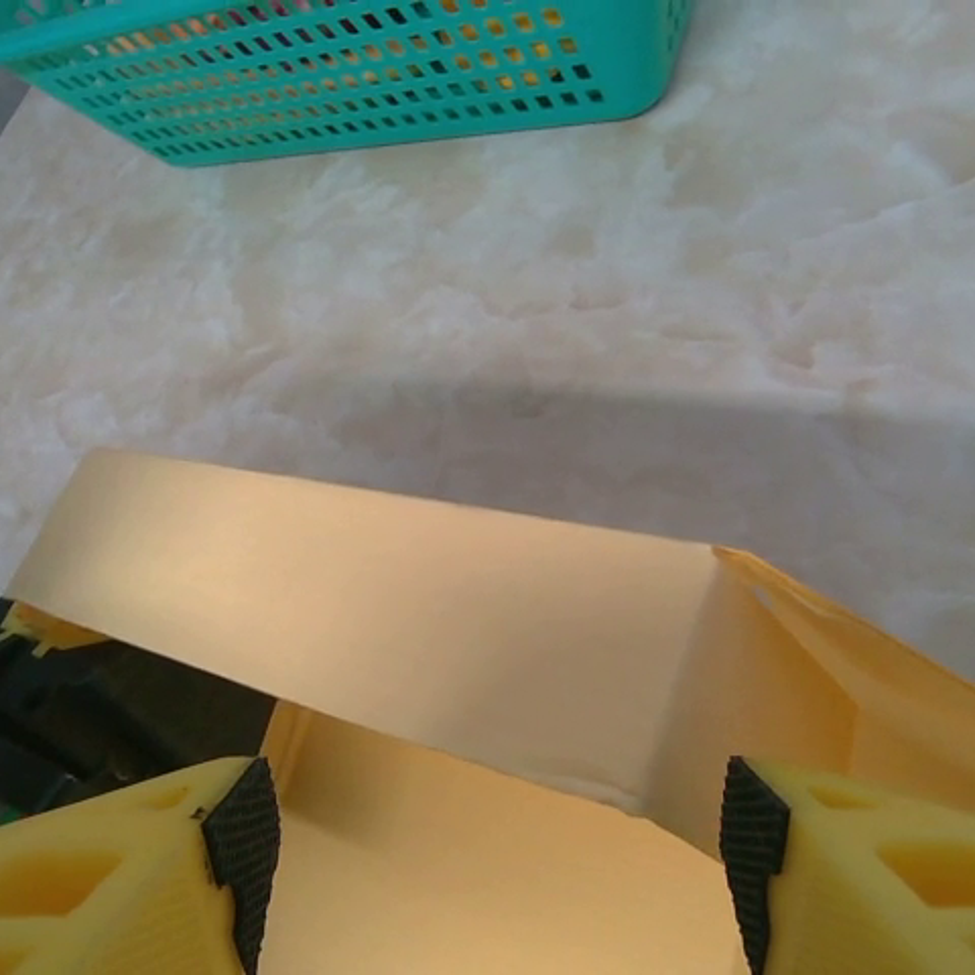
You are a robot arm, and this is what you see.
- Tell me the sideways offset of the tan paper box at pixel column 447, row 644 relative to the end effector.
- Left 0.008 meters.
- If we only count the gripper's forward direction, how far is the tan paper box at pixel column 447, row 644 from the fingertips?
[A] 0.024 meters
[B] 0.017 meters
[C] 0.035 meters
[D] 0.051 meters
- [C] 0.035 meters
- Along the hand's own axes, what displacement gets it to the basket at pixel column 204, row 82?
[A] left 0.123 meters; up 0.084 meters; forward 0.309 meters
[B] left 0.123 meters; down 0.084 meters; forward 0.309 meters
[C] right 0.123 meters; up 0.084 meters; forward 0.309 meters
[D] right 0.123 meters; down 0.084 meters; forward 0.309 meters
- [A] left 0.123 meters; up 0.084 meters; forward 0.309 meters
